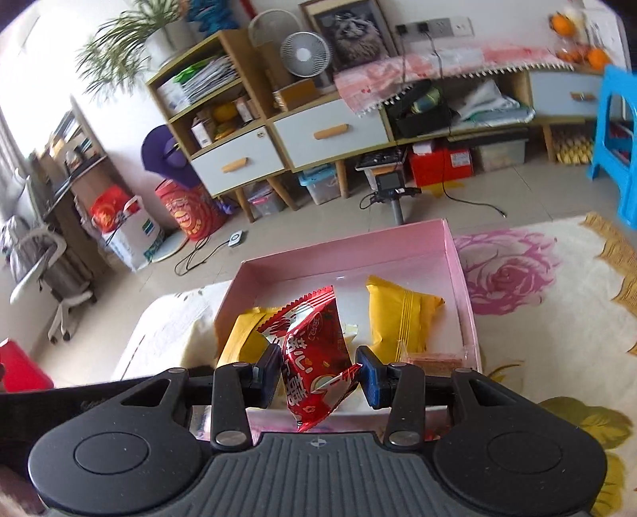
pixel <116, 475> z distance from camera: 3.4 centimetres
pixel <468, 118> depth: 77.7 centimetres
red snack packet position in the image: <313, 350>
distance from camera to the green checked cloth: Not in view
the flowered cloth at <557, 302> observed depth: 20.6 centimetres
